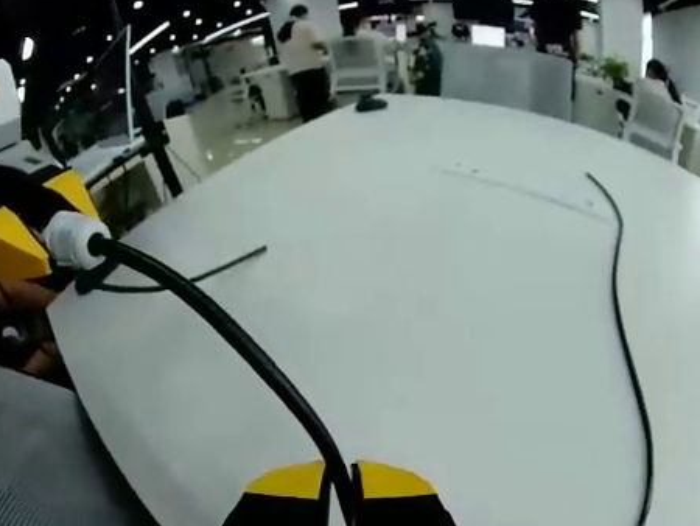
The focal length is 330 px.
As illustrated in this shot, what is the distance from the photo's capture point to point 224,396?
0.24 m

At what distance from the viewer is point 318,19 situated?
4.12m

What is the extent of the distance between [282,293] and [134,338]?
0.18m

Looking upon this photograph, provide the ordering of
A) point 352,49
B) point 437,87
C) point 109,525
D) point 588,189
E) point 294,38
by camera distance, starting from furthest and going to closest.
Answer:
point 294,38
point 352,49
point 437,87
point 588,189
point 109,525

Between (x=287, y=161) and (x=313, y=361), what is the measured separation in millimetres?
491

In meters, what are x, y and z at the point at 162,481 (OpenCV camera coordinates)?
(-0.145, 0.166, 0.182)

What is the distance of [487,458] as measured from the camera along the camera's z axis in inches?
7.12

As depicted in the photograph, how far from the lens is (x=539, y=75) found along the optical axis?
82.0 centimetres

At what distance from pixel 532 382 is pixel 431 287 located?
135mm

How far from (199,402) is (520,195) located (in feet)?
1.60

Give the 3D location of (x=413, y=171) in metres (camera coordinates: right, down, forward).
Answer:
(0.105, -0.152, 0.527)

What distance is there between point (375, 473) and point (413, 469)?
127mm

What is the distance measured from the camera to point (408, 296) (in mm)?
310

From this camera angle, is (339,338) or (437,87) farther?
(437,87)

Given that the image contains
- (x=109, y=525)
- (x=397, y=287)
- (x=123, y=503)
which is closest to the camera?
(x=109, y=525)

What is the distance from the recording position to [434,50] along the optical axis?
2.22 metres

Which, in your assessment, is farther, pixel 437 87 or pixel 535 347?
pixel 437 87

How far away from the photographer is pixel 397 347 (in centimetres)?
26.5

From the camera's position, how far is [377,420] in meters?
0.22

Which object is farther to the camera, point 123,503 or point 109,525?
point 123,503

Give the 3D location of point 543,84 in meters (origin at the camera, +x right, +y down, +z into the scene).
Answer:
(0.632, -0.599, 0.823)

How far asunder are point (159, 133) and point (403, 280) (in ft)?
2.15

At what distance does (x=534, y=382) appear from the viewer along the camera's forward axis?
22.0cm
